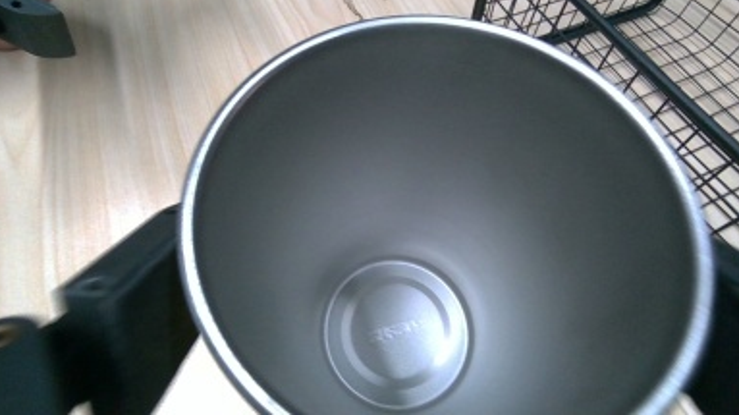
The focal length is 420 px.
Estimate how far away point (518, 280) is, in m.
0.100
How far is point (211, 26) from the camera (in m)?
0.258
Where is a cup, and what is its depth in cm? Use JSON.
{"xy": [442, 221], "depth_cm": 11.7}
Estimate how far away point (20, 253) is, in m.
0.180
